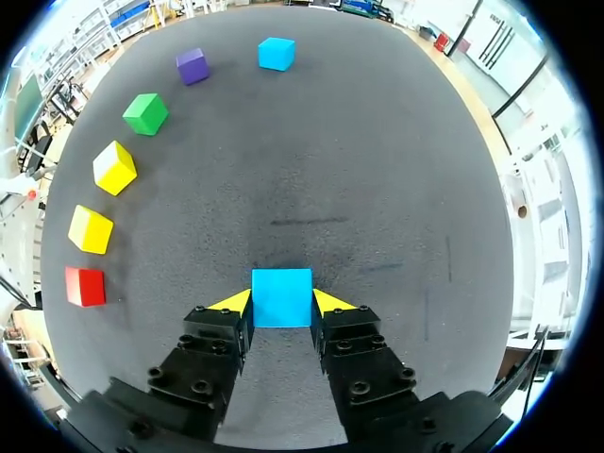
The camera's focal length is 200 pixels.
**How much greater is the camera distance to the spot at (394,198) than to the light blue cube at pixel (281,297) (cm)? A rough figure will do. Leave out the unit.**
5

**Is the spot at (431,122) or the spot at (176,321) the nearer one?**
spot at (176,321)

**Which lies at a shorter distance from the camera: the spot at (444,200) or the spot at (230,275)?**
spot at (230,275)

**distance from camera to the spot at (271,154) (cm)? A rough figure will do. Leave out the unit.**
14

